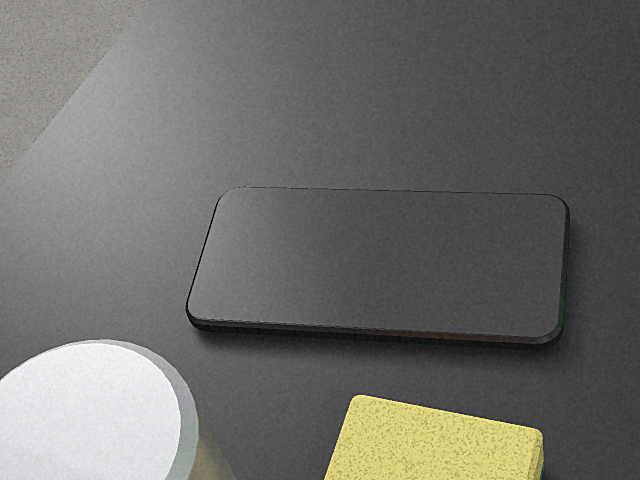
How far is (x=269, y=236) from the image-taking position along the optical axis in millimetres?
482

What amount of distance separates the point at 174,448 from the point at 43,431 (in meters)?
0.04

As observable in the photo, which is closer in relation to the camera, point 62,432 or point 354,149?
point 62,432

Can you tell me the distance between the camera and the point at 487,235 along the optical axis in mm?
462

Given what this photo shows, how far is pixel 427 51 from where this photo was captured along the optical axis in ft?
1.80

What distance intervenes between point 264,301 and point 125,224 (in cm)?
9.0

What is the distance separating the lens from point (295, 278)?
0.47 m

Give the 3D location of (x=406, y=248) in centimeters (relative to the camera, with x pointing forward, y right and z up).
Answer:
(46.5, 3.6, -0.4)

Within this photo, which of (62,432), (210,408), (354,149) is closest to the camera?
(62,432)

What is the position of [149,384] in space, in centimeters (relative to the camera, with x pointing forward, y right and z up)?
(32.2, -4.9, -4.2)

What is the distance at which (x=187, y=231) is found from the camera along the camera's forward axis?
50.3 centimetres

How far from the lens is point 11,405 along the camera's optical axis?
0.33 meters

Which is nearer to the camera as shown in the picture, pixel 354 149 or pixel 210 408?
pixel 210 408

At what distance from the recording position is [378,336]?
0.44 meters

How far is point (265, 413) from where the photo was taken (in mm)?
437

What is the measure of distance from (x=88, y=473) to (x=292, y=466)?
12.8 centimetres

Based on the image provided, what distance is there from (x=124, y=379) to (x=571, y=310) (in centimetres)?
19.6

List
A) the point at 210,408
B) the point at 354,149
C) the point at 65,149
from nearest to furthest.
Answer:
the point at 210,408 → the point at 354,149 → the point at 65,149

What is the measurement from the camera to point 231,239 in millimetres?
485

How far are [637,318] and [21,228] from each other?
0.28 metres

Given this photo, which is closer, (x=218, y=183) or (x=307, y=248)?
(x=307, y=248)

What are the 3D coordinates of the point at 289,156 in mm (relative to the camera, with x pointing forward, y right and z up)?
(521, -14, 39)

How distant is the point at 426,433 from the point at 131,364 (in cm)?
11.6
